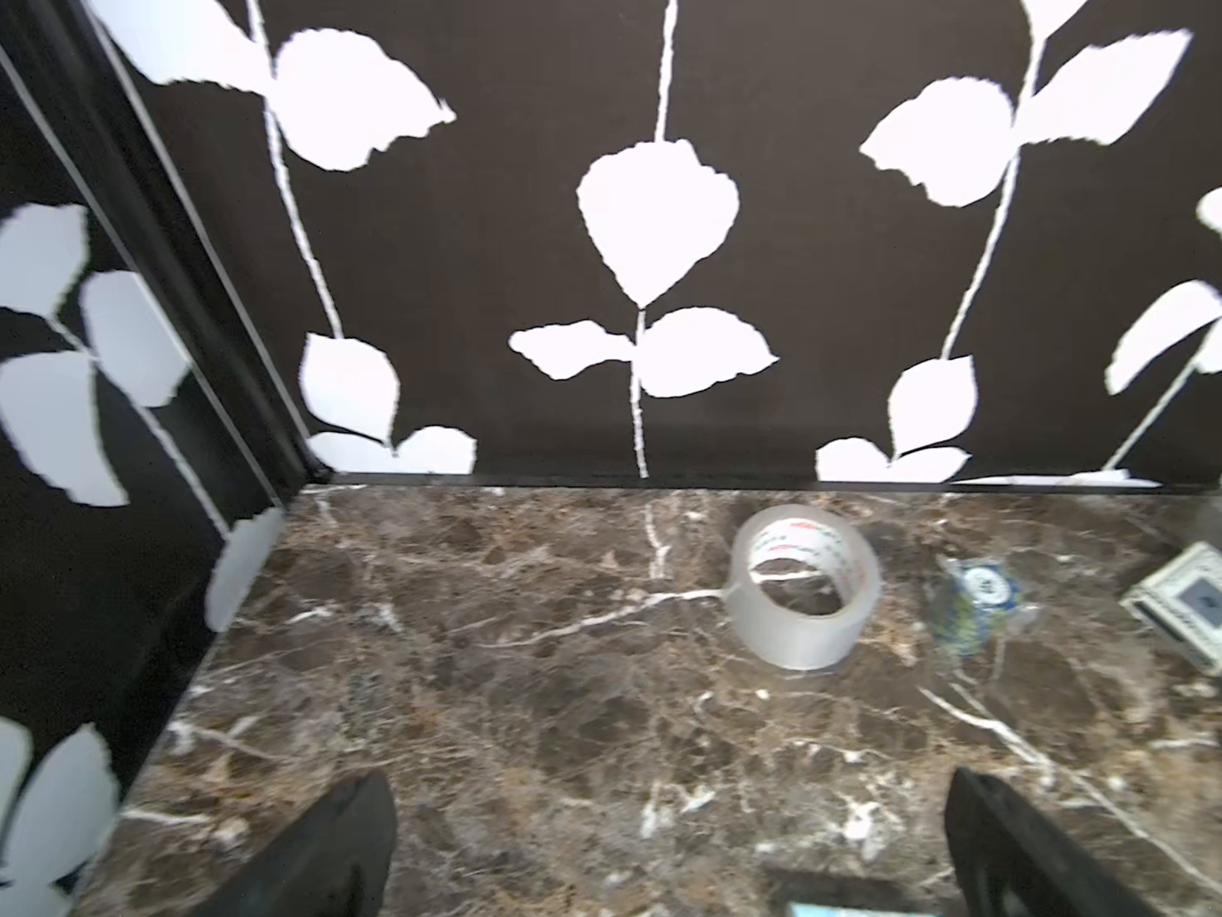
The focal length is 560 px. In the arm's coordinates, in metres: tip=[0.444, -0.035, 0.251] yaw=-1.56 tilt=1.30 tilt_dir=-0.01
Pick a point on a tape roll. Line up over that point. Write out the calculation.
Tape roll: pixel (804, 534)
Where the gripper would land: below the image
Error right in the image ≈ 0.108 m
Error up in the image ≈ 0.243 m
Image right, in the arm's axes = (cos(yaw), sin(yaw)) = (cos(-1.56), sin(-1.56)) = (0.011, -1.000)
Image up, in the arm's axes = (-sin(yaw), cos(yaw)) = (1.000, 0.011)
Move = error right · image right + error up · image up = 0.108 · (0.011, -1.000) + 0.243 · (1.000, 0.011) = (0.244, -0.105) m
New position = tip + move = (0.444, -0.035) + (0.244, -0.105) = (0.688, -0.140) m
Distance to move = √(0.244² + (-0.105)²) = 0.266 m
Already lined up (within 0.02 m)? 0.266 ≥ 0.02, so no
